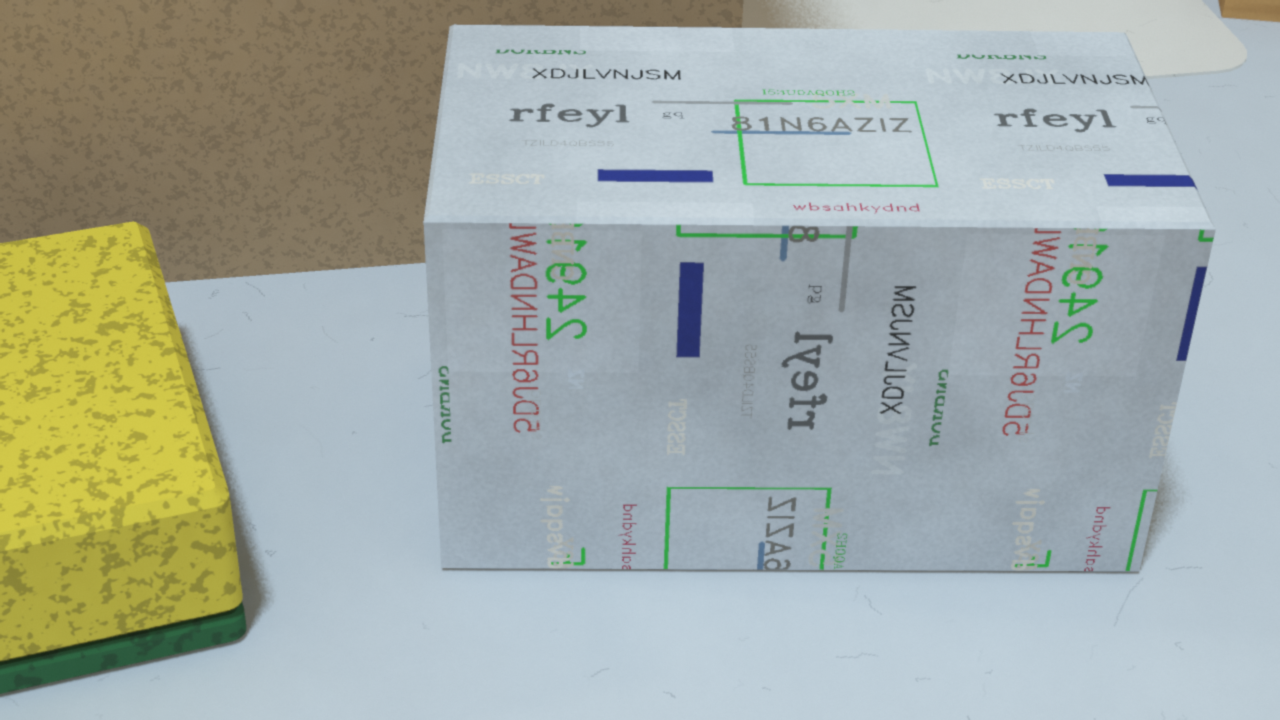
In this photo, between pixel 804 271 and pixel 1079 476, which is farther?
pixel 1079 476

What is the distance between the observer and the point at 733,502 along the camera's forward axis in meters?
0.338

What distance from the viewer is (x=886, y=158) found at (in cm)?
32.1

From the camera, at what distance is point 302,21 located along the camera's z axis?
1.267 ft

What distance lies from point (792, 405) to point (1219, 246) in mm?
152

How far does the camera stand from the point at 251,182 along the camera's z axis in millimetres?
405

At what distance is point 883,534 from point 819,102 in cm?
7.4

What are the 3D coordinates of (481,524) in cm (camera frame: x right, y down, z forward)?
(-2.7, 2.8, 34.0)

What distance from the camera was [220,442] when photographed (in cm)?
37.3

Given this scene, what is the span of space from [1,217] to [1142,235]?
8.82 inches

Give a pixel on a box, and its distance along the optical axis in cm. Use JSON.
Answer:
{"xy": [804, 298], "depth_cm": 31.3}

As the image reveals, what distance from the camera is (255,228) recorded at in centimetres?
41.1

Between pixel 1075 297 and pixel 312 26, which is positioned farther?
pixel 312 26

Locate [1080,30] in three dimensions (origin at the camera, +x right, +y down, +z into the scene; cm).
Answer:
(11.3, -8.4, 51.5)

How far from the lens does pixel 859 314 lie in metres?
0.315

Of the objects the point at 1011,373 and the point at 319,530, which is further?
the point at 319,530

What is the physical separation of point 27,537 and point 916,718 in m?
0.141

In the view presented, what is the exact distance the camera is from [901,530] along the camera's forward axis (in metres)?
0.342
